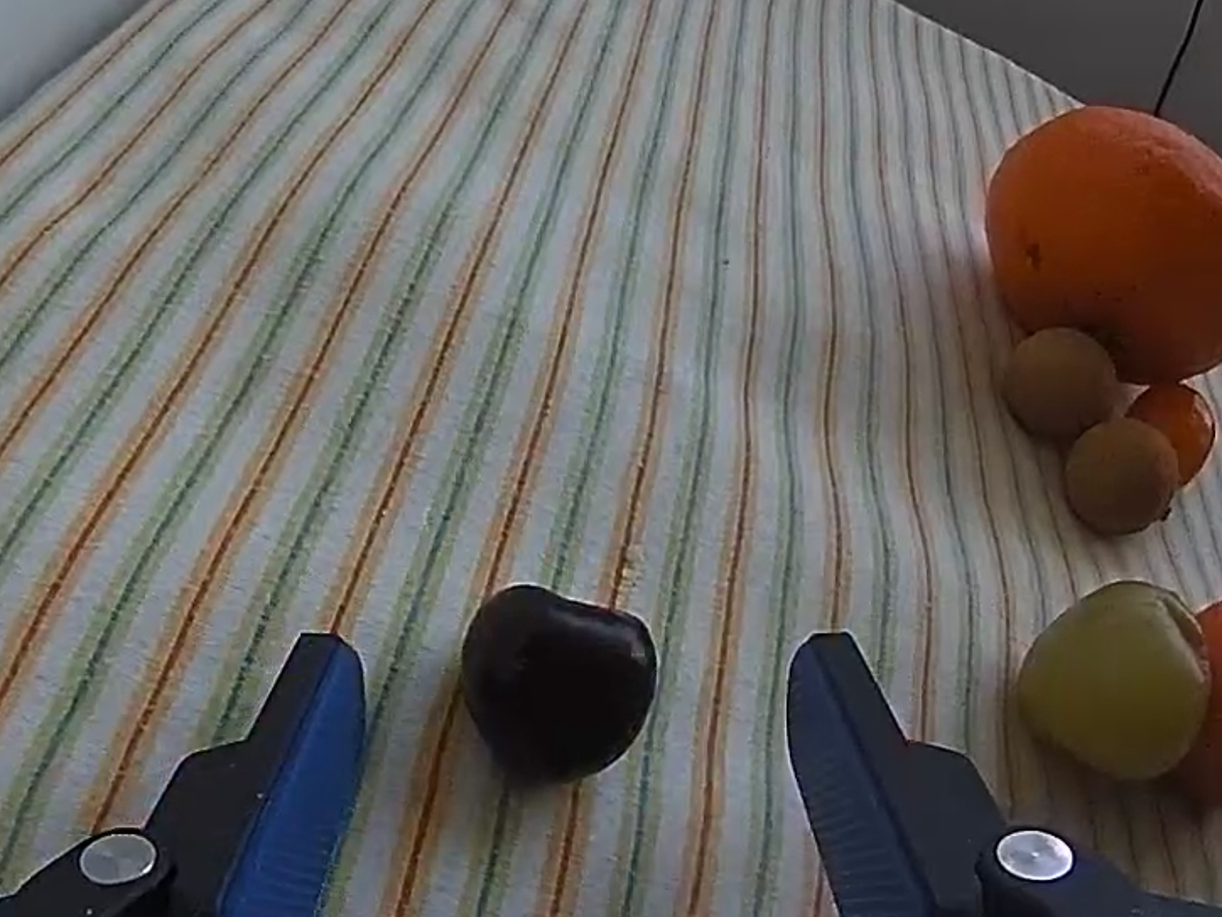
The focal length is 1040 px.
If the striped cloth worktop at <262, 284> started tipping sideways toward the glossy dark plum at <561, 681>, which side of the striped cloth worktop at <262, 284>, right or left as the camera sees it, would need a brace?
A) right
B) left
A)
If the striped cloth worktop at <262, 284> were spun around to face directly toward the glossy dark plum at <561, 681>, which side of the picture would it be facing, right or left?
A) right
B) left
A)
